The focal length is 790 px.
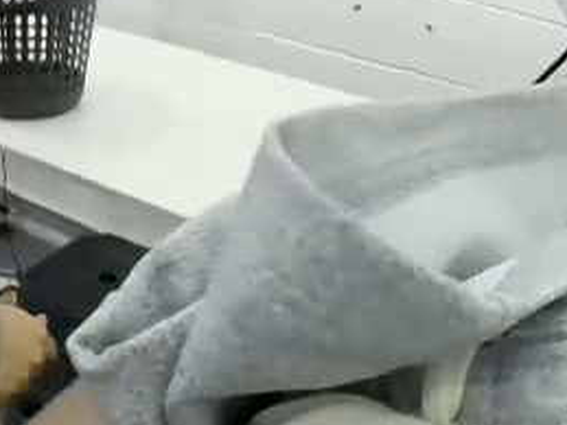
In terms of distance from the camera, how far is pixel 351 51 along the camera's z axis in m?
1.740

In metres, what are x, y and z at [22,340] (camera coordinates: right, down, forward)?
(-0.212, 0.105, 0.617)

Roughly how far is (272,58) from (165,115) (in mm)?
648

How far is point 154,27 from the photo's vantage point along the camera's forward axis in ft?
6.367

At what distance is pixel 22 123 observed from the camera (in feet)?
3.850

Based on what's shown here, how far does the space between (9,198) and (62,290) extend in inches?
56.51

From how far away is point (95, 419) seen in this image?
628 millimetres

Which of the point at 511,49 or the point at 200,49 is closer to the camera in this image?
the point at 511,49

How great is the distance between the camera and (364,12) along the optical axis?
5.566 ft

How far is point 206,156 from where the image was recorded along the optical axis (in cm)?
112.8

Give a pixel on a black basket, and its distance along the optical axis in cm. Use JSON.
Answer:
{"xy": [25, 27], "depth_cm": 116.7}

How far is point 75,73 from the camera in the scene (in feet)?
4.080

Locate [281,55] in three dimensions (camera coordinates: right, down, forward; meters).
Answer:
(-0.002, -0.365, 1.825)

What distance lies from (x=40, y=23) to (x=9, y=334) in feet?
2.324

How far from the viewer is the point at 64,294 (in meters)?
1.260

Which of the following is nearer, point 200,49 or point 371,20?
point 371,20

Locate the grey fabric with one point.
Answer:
(467,283)

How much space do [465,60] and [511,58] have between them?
100mm
